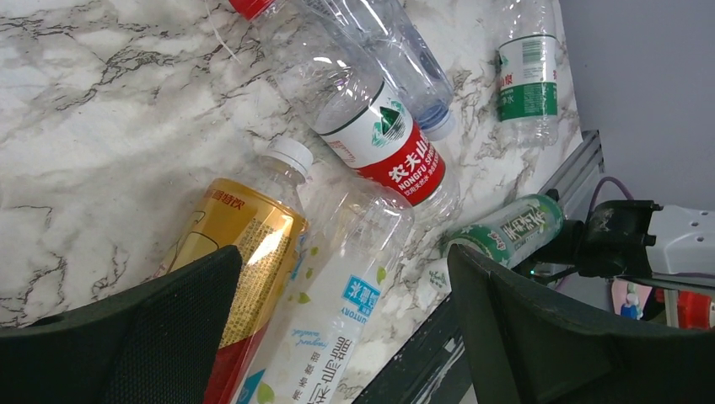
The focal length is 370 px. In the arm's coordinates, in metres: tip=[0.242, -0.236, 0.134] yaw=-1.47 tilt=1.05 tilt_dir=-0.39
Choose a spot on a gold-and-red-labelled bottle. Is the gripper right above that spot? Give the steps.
Gold-and-red-labelled bottle: pixel (249, 216)
Where the gripper would land: (272, 240)
Error right in the picture ~ -0.011 m
Error up in the picture ~ 0.013 m
Picture right, in the arm's axes = (cos(yaw), sin(yaw)) = (cos(-1.47), sin(-1.47)) = (0.101, -0.995)
Picture up, in the arm's axes = (-sin(yaw), cos(yaw)) = (0.995, 0.101)
Move = error right * picture right + error up * picture up = -0.011 * (0.101, -0.995) + 0.013 * (0.995, 0.101) = (0.012, 0.012) m
New position = tip + move = (0.242, -0.236) + (0.012, 0.012) = (0.254, -0.224) m
Length of the move = sqrt(0.012**2 + 0.012**2) = 0.017 m
Lined up (within 0.02 m)? 0.017 < 0.02, so yes
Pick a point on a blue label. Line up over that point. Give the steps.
Blue label: pixel (361, 294)
Where the gripper would land: (272, 240)
Error right in the picture ~ 0.065 m
Error up in the picture ~ -0.040 m
Picture right, in the arm's axes = (cos(yaw), sin(yaw)) = (cos(-1.47), sin(-1.47)) = (0.101, -0.995)
Picture up, in the arm's axes = (-sin(yaw), cos(yaw)) = (0.995, 0.101)
Move = error right * picture right + error up * picture up = 0.065 * (0.101, -0.995) + (-0.040) * (0.995, 0.101) = (-0.033, -0.069) m
New position = tip + move = (0.242, -0.236) + (-0.033, -0.069) = (0.209, -0.305) m
Length of the move = sqrt((-0.033)**2 + (-0.069)**2) = 0.076 m
Already lined up (within 0.02 m)? 0.076 >= 0.02, so no
